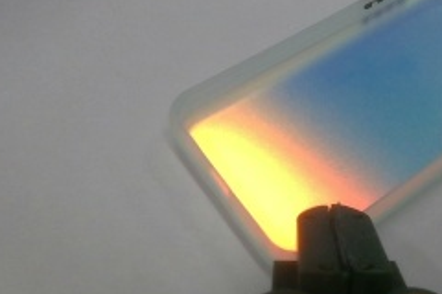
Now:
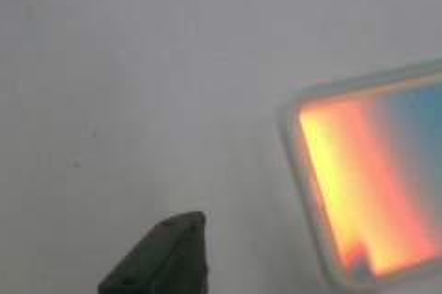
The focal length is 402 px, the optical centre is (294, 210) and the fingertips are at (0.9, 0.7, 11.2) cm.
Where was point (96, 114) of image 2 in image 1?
out of view
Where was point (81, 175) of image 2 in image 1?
out of view
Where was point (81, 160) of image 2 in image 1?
out of view
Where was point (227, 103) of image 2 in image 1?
[112, 143]
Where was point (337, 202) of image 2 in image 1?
[250, 189]
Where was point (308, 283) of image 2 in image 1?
[238, 273]
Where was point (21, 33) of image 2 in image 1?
out of view
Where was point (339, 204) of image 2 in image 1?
[253, 190]
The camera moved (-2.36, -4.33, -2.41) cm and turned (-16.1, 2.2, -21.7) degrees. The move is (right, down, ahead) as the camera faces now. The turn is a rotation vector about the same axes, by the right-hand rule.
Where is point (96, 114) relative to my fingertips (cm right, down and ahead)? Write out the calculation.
Match in image 1: out of view, so can't triangulate
Estimated depth ≈ 13.9 cm
Right of the camera = (x − centre x) × depth / focal length = (96 − 294) × 13.9 / 402 = -6.8 cm
Down from the camera = (y − centre y) × depth / focal length = (114 − 210) × 13.9 / 402 = -3.3 cm
From the fingertips = (right, down, depth) − fingertips = (-6.8, -3.3, 13.9) − (0.9, 0.7, 11.2) = (-7.7, -4.0, 2.7) cm
Would the fingertips close on that exact spot? no
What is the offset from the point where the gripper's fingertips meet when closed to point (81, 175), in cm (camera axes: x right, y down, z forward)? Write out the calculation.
Match in image 1: out of view, so can't triangulate
Estimated depth ≈ 13.6 cm
Right of the camera = (x − centre x) × depth / focal length = (81 − 294) × 13.6 / 402 = -7.2 cm
Down from the camera = (y − centre y) × depth / focal length = (175 − 210) × 13.6 / 402 = -1.2 cm
From the fingertips = (right, down, depth) − fingertips = (-7.2, -1.2, 13.6) − (0.9, 0.7, 11.2) = (-8.1, -1.9, 2.4) cm
Would the fingertips close on that exact spot? no
